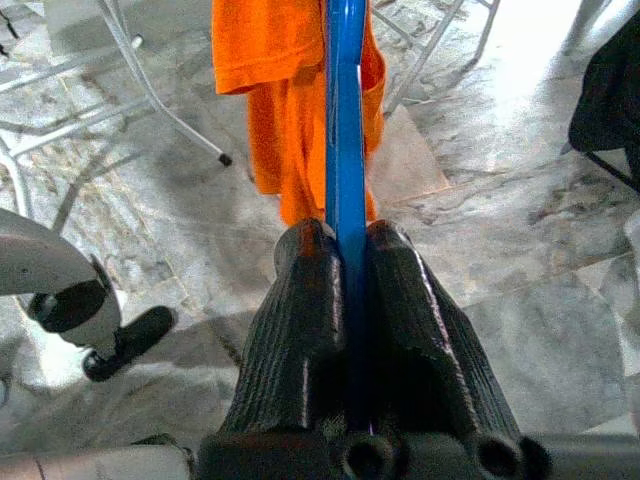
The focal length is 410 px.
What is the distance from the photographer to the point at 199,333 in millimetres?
825

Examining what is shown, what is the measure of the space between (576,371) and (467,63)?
2.929 feet

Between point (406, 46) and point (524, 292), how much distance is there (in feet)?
2.666

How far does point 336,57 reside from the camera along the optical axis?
0.361 ft

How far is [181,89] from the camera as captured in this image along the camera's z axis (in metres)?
1.123

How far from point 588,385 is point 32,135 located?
1416mm

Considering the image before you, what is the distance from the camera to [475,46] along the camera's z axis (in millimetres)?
1249

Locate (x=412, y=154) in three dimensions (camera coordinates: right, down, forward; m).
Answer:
(0.241, -0.221, 1.044)

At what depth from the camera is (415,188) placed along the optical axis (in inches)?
39.25

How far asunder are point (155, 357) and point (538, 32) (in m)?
1.456

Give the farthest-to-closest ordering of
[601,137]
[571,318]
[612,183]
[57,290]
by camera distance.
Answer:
1. [612,183]
2. [571,318]
3. [601,137]
4. [57,290]

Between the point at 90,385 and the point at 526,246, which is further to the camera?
the point at 526,246

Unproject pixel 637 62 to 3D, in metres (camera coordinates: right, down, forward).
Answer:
(0.488, -0.273, 0.619)

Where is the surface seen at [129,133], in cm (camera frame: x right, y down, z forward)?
(-49.4, -27.8, 104.9)

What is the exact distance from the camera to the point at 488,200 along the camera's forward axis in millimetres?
990

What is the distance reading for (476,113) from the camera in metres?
1.118

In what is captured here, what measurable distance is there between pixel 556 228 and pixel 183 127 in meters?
0.936

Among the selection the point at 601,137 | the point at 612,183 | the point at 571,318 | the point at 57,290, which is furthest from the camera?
the point at 612,183

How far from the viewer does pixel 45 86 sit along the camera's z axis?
1119 millimetres

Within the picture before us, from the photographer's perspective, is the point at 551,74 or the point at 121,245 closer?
the point at 121,245

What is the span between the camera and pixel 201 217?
945mm

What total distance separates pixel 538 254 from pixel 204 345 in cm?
76.8

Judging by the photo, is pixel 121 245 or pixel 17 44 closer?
pixel 121 245
